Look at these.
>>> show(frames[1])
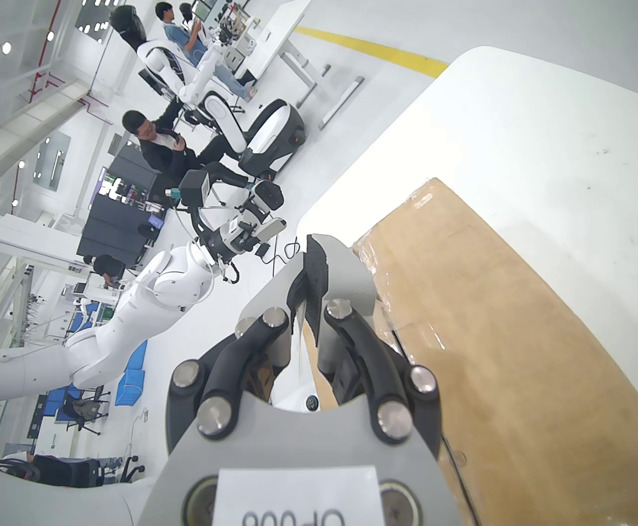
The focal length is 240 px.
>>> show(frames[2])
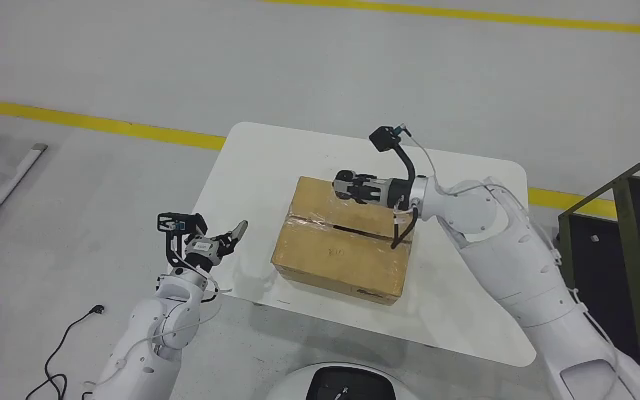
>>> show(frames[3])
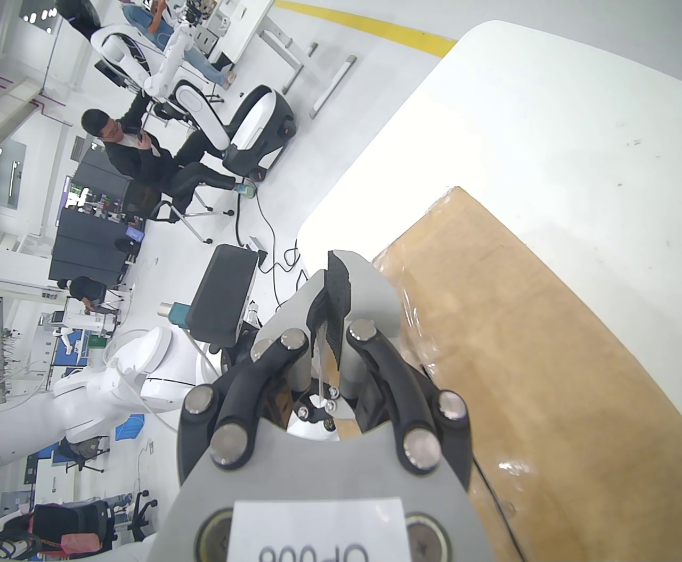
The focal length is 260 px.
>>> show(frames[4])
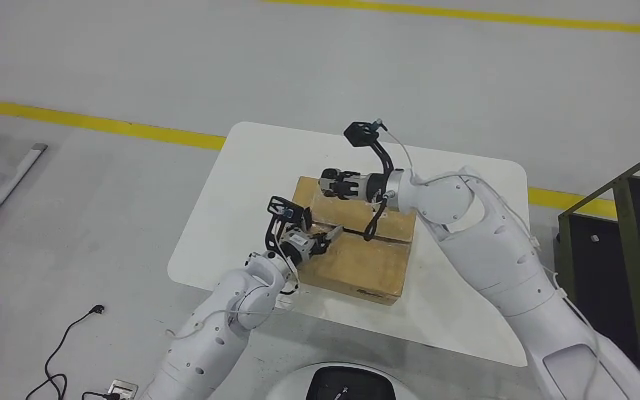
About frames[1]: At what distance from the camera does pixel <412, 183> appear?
0.462 m
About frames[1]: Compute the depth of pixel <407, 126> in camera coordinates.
0.521 m
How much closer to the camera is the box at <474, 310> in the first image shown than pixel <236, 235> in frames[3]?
2.052 m
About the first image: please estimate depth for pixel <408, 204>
0.263 m
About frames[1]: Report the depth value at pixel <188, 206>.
0.355 m
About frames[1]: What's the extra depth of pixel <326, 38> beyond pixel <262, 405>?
2.510 m
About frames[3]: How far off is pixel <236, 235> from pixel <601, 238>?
2.293 m
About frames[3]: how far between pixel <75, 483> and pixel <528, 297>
6.419 m
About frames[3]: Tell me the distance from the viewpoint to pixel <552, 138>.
0.313 m
